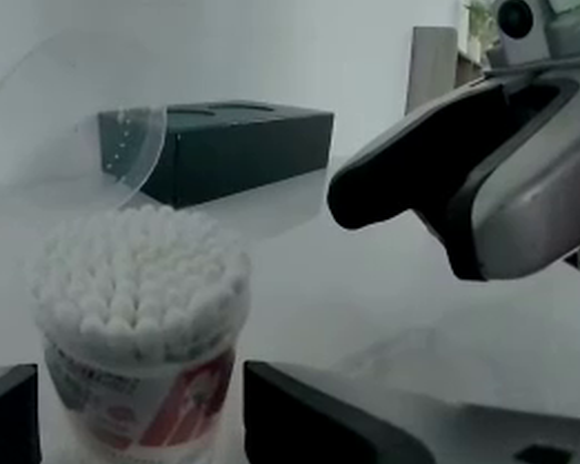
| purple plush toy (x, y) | can't see any purple plush toy |
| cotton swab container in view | yes |
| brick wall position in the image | not found |
